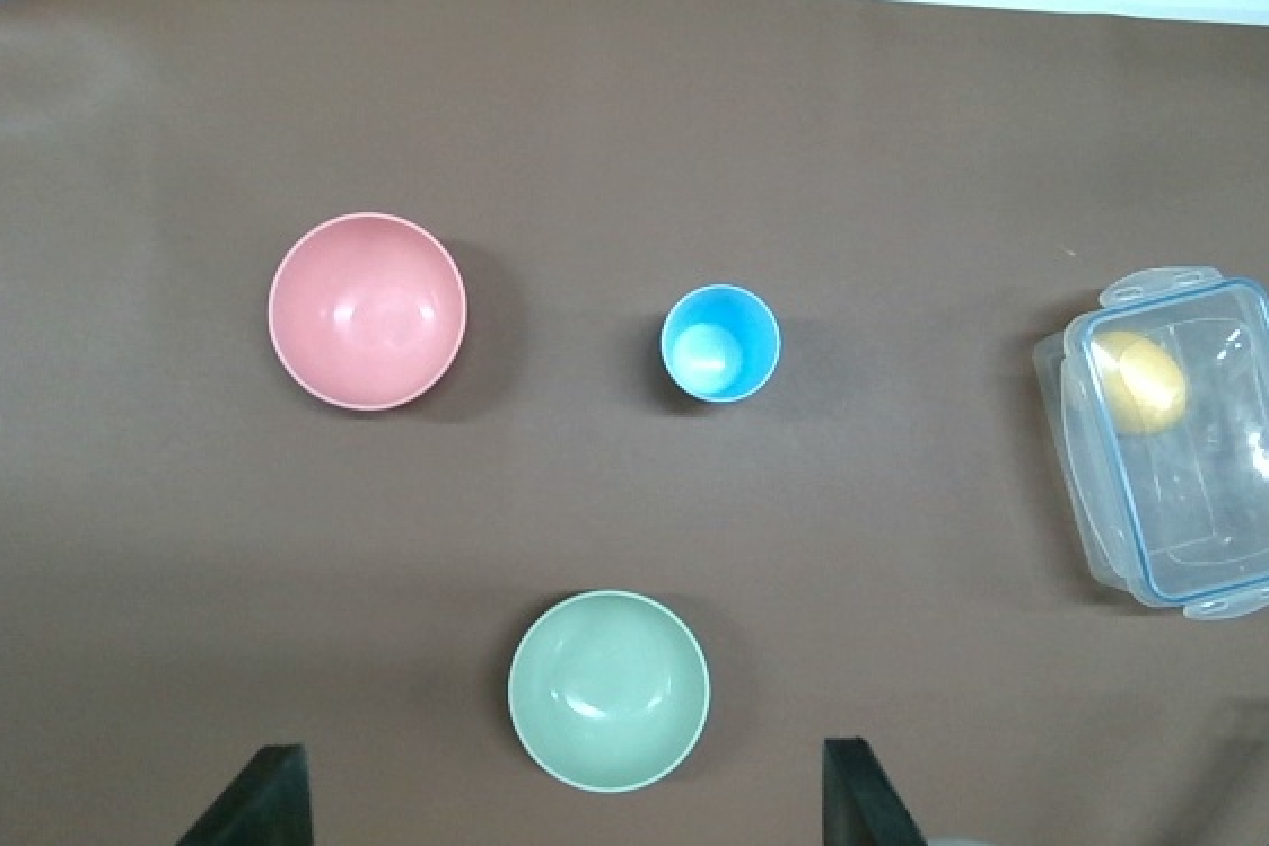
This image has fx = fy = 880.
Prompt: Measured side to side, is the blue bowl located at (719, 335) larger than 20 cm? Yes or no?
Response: No

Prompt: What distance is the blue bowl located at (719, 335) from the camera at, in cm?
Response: About 62.8 cm from the camera.

